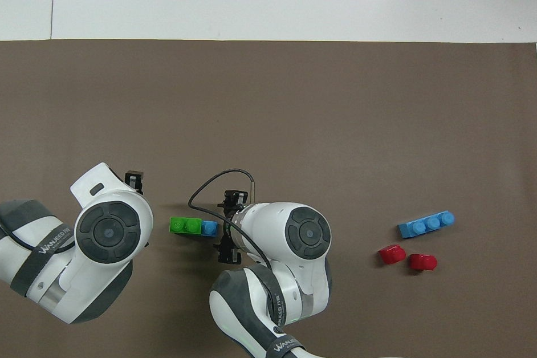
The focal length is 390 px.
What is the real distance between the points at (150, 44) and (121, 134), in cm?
21.7
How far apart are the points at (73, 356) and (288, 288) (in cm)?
52.8
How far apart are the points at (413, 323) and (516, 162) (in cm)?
42.9
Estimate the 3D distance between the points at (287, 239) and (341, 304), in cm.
41.0
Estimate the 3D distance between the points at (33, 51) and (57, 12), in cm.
10.9
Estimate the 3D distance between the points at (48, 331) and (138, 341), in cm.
19.1
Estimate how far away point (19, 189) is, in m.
0.858
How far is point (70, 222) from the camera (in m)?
0.852
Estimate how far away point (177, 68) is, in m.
0.892
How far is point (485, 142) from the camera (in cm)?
87.6
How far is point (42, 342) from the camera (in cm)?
81.5
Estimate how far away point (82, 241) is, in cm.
42.2
